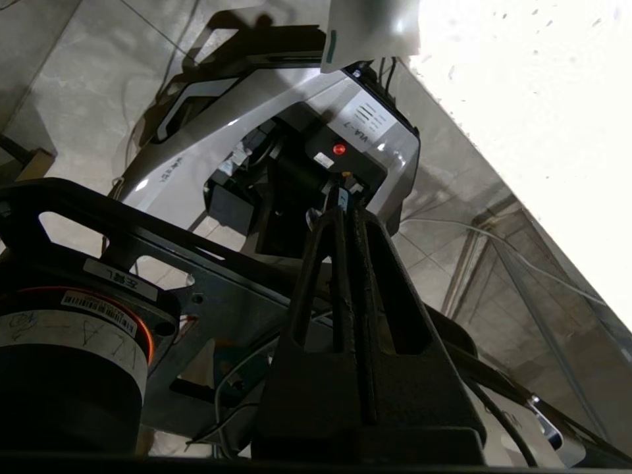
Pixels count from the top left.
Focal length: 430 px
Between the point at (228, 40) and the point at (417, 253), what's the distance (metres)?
0.873 metres.
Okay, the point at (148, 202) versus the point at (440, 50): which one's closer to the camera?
The point at (440, 50).
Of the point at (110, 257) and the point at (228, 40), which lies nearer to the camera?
The point at (110, 257).
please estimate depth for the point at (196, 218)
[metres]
1.011 metres.
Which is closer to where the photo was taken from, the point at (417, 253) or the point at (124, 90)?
The point at (124, 90).
